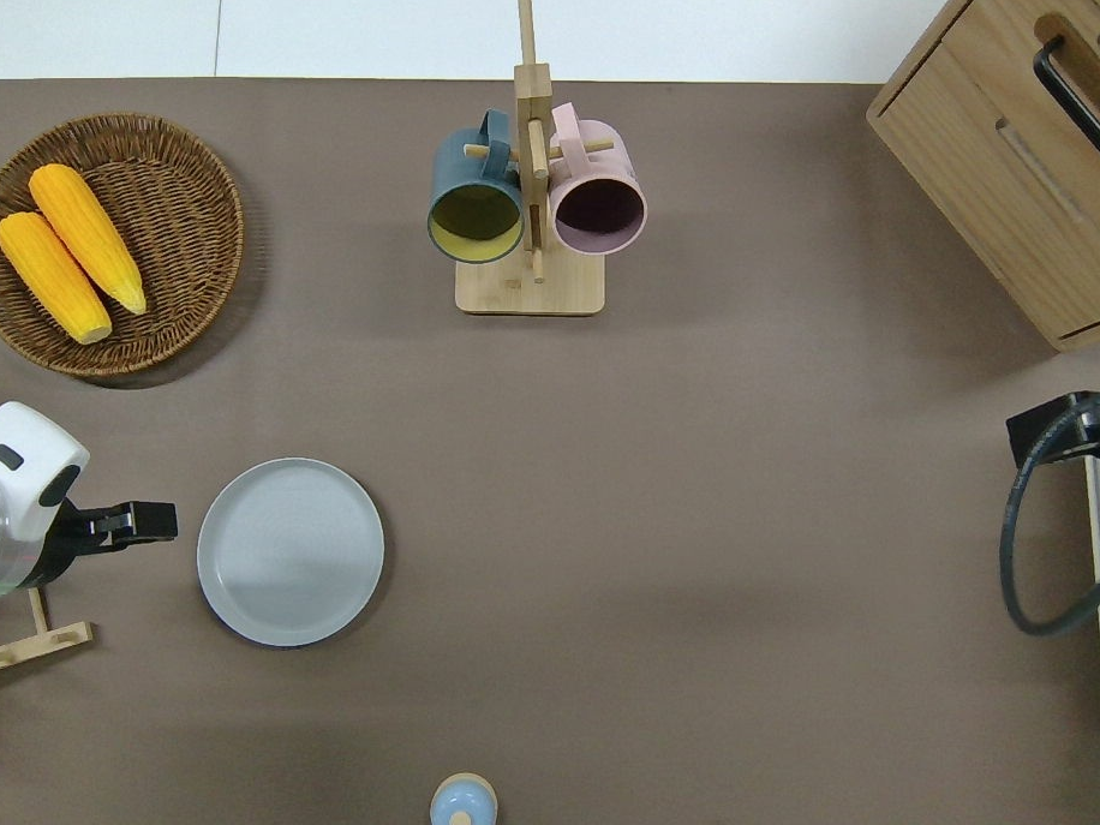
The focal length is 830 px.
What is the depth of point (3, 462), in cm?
53.4
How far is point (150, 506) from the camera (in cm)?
65.1
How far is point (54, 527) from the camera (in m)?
0.577
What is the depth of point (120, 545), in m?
0.656
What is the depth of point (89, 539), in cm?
62.1
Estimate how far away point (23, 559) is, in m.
0.538
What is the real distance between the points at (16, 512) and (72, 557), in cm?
9.1
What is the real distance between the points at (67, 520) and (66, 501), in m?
0.017
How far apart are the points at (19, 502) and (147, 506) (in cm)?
12.4
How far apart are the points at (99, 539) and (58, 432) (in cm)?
11.7
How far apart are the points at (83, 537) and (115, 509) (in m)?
0.052
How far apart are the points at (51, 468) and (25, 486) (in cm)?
1.7
